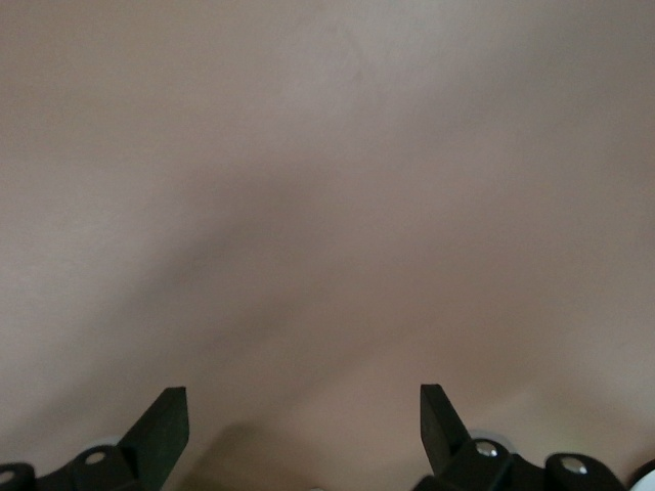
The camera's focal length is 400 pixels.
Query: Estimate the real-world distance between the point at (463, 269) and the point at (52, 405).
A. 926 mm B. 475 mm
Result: B
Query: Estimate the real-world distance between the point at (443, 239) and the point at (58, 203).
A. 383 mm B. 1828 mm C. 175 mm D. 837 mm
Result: A
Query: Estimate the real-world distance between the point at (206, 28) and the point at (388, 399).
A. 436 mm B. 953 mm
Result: A
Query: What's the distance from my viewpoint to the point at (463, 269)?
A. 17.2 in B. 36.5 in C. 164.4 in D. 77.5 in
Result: A
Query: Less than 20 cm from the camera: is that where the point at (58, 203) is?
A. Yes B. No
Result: B
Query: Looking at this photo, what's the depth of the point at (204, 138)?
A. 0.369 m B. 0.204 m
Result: A
